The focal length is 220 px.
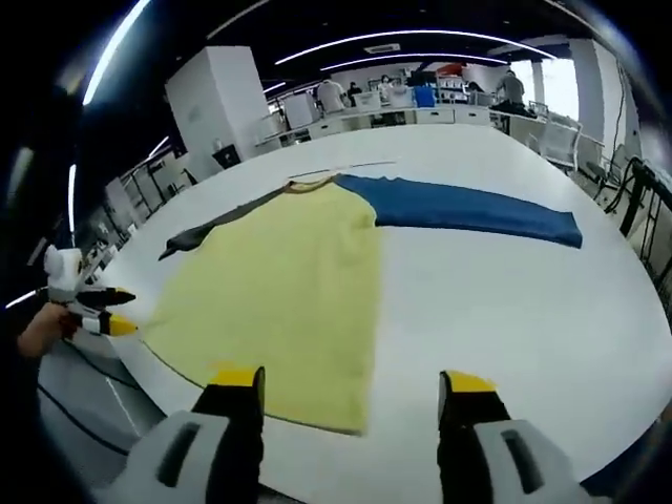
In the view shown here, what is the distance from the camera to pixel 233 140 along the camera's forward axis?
218.7 centimetres

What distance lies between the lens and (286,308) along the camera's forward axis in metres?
0.215

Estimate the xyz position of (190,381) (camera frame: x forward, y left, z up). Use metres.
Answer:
(0.167, 0.166, -0.119)

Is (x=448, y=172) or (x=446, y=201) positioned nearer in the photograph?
(x=446, y=201)

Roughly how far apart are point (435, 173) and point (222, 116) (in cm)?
292.5

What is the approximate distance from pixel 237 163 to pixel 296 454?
298.8 centimetres

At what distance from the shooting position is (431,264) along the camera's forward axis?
8.53 inches

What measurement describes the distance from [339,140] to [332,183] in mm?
550

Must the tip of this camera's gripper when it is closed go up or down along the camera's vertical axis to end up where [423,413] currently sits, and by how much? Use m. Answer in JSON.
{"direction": "down", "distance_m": 0.041}

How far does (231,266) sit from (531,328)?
0.371 meters

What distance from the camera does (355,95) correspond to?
1780 mm

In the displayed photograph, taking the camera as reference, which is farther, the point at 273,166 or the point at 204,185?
the point at 204,185

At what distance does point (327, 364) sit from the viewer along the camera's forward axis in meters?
0.162

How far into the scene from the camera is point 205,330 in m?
0.216

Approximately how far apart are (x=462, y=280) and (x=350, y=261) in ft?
0.392

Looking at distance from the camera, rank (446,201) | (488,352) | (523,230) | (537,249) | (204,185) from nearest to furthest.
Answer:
(488,352), (537,249), (523,230), (446,201), (204,185)

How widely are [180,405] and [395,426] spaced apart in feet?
0.692

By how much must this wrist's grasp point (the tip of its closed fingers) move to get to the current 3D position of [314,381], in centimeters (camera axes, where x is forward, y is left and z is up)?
(2.5, 3.7, -3.1)

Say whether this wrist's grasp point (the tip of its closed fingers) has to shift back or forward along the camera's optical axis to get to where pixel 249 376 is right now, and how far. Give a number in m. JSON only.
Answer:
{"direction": "back", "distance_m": 0.042}

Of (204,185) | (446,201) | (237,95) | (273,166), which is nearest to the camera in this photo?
(446,201)

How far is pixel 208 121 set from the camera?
199.0cm

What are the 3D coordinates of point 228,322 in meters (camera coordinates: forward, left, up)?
(0.217, 0.134, -0.061)

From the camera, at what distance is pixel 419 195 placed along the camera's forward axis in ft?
1.037

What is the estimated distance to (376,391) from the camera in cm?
14.0

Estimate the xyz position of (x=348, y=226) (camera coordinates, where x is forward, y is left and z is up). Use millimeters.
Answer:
(291, 0, 56)

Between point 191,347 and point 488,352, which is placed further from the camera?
point 191,347

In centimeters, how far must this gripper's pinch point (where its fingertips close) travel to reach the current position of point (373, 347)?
3.9
